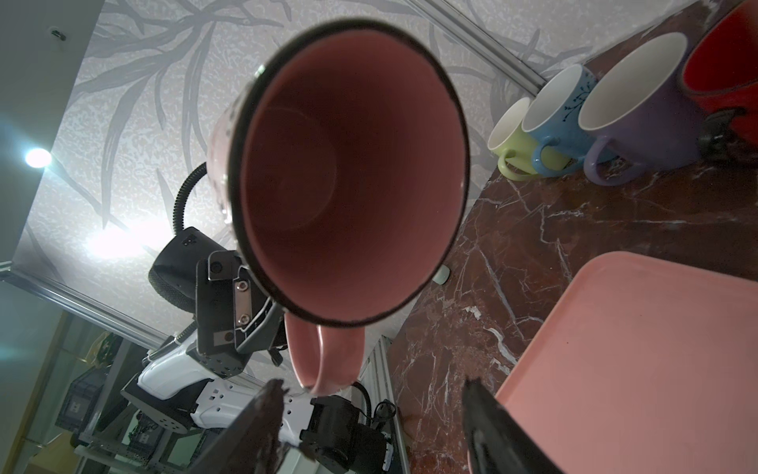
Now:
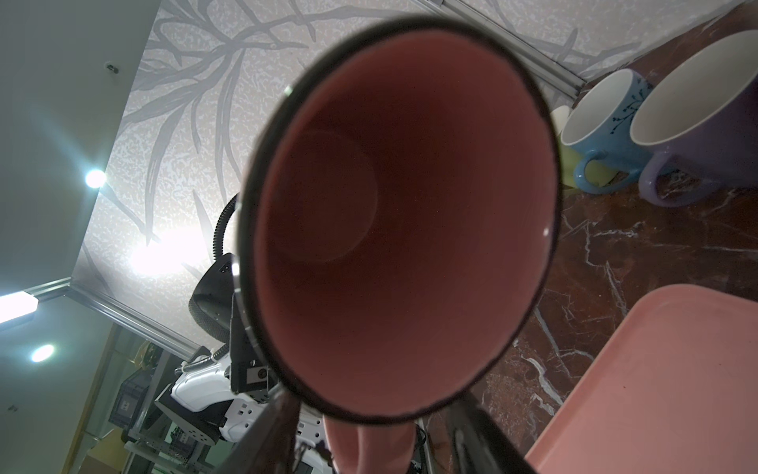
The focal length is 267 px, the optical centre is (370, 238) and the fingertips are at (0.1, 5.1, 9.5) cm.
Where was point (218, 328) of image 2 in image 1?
[181, 297]
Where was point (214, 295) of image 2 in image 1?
[176, 267]
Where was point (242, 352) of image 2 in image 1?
[209, 317]
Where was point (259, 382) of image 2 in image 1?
[226, 344]
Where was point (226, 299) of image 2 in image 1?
[189, 271]
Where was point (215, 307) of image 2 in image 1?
[177, 279]
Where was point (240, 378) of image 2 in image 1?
[207, 341]
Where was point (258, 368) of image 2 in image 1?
[225, 332]
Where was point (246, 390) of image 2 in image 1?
[214, 352]
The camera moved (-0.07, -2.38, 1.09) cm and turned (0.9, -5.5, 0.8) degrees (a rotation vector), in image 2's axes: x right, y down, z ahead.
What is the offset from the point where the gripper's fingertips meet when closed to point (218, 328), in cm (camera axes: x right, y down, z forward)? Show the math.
In image 1: (181, 297)
Lens distortion: small, but non-square pixels can throw off triangulation
Depth: about 24.9 cm
Right of the camera: about -14.2 cm
Down from the camera: about 7.8 cm
Offset = (right, down, depth) - fingertips = (-14.2, 7.8, 24.9) - (0.1, 5.1, 9.5) = (-14.3, 2.7, 15.4) cm
Between the fingers? no
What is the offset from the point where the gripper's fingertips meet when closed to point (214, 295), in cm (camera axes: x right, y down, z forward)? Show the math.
In image 1: (176, 267)
Lens distortion: small, but non-square pixels can throw off triangulation
Depth: about 23.3 cm
Right of the camera: about -13.6 cm
Down from the camera: about 4.6 cm
Offset = (right, down, depth) - fingertips = (-13.6, 4.6, 23.3) - (0.1, 5.1, 9.5) = (-13.7, -0.5, 13.8) cm
Between the fingers? no
